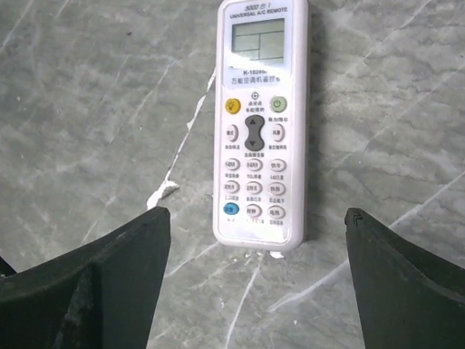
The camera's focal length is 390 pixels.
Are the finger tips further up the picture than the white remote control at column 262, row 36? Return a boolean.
False

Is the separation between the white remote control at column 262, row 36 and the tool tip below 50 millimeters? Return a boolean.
False

